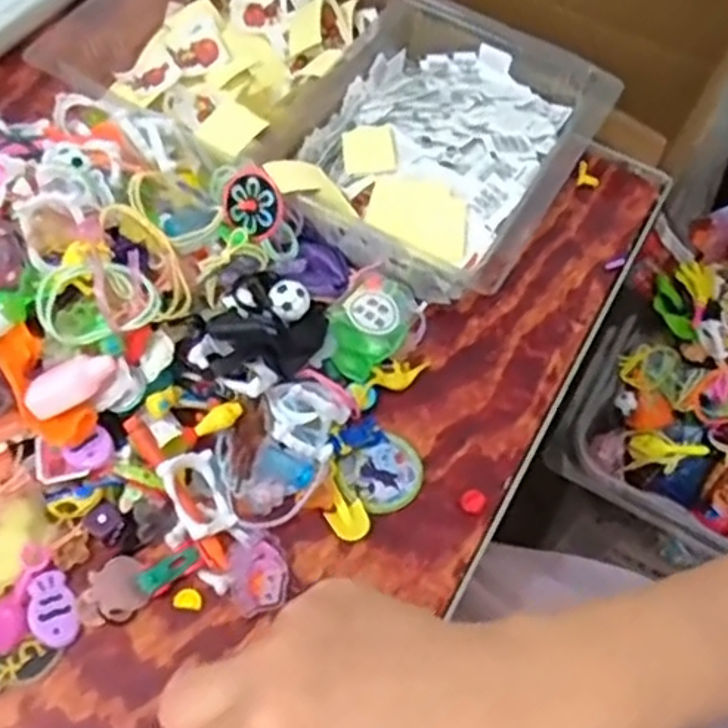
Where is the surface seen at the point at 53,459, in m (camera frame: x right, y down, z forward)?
(-0.154, 0.048, 0.418)

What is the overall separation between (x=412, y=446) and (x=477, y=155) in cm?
18.7

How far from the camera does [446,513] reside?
0.440 metres

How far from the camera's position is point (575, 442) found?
679mm

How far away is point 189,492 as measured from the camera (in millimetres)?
435

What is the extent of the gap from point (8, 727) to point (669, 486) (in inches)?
20.48

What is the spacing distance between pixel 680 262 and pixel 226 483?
52.9cm

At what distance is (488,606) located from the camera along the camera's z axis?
0.482 metres

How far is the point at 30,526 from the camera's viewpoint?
1.342 ft

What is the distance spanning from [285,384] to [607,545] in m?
0.552

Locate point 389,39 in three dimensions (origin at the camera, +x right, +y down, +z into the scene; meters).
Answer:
(0.018, -0.231, 0.591)

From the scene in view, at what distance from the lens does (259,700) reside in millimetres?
242

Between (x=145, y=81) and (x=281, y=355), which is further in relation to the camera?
(x=145, y=81)

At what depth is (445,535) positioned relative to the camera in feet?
1.425

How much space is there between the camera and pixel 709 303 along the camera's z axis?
2.470ft

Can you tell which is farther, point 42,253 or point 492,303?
point 492,303

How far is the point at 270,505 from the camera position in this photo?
1.419 ft

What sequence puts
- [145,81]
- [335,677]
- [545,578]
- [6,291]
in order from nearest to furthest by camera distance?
[335,677] < [6,291] < [545,578] < [145,81]

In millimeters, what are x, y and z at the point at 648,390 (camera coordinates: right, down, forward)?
(244, 23, 712)

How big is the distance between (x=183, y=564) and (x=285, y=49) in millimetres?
362

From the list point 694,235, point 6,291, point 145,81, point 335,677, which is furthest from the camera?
point 694,235

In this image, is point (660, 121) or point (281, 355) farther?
point (660, 121)

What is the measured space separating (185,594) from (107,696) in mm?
55
